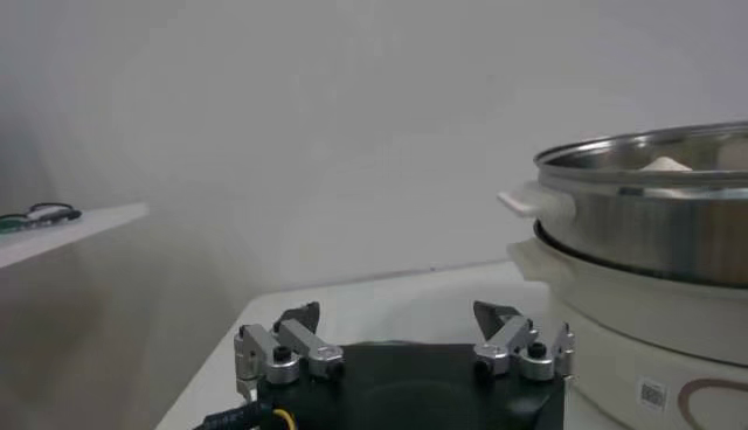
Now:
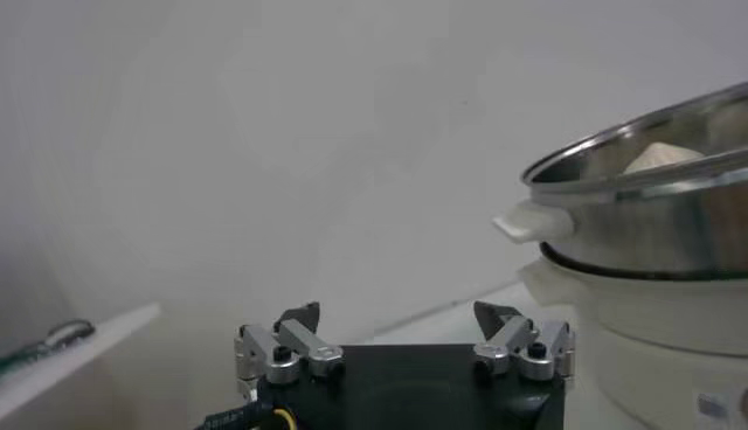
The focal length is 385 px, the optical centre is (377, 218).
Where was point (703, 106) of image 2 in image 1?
[719, 134]
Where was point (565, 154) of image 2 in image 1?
[581, 148]
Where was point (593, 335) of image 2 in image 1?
[561, 317]
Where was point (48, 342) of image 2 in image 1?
[30, 217]
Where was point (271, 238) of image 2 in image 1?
[271, 167]
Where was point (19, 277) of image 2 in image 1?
[5, 147]
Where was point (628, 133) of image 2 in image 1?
[642, 143]
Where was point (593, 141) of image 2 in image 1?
[608, 143]
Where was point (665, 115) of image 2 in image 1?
[680, 134]
